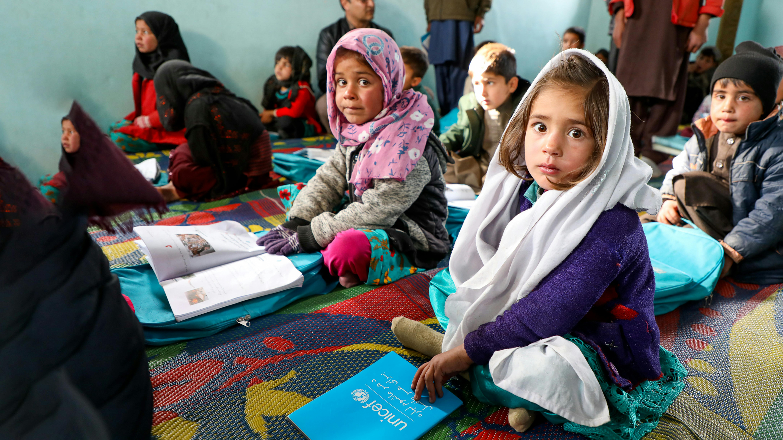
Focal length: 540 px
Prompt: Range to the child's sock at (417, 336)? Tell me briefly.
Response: Somewhere near 34.4 inches.

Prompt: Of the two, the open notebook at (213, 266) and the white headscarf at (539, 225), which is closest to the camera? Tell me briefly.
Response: the white headscarf

